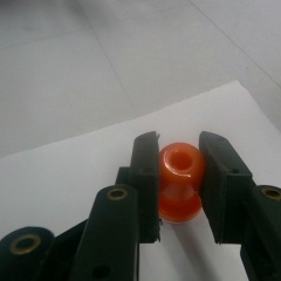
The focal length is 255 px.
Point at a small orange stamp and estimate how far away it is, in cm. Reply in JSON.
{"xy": [180, 178], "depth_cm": 9.0}
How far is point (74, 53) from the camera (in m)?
0.185
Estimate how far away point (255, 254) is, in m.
0.066
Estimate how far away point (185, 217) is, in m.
0.096
